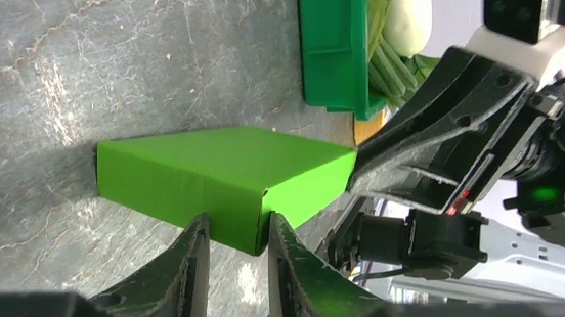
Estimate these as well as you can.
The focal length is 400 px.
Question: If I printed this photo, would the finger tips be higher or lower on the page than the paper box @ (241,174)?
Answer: Lower.

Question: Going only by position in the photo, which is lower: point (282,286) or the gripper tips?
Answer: Point (282,286).

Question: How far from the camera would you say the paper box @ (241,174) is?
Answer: Around 15.1 cm.

